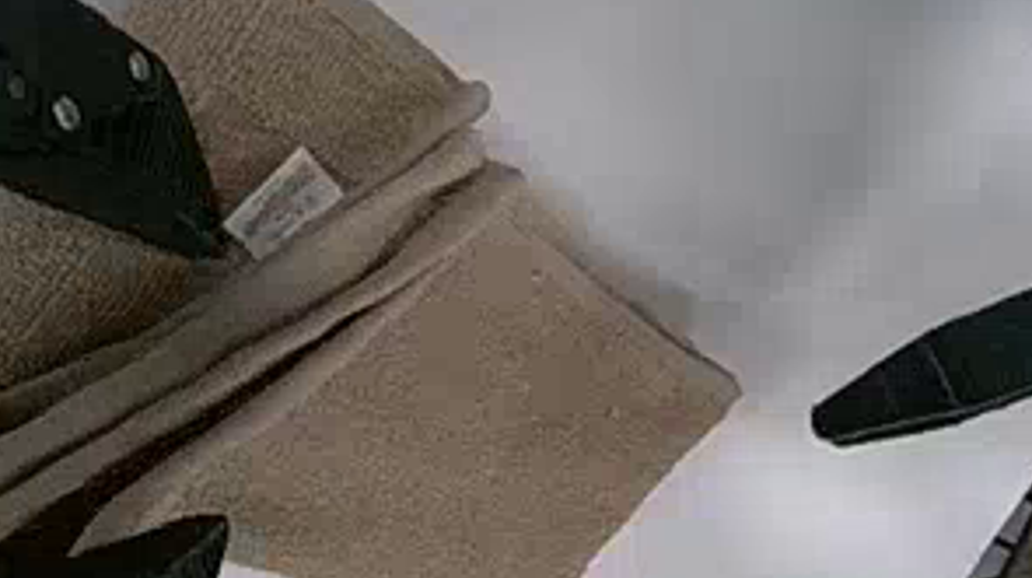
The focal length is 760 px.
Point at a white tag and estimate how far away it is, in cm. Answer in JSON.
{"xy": [285, 201], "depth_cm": 23.7}
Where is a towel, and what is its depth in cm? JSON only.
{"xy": [502, 422], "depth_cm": 31.3}
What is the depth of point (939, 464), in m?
0.546
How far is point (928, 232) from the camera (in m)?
0.409
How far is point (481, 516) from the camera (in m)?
0.325
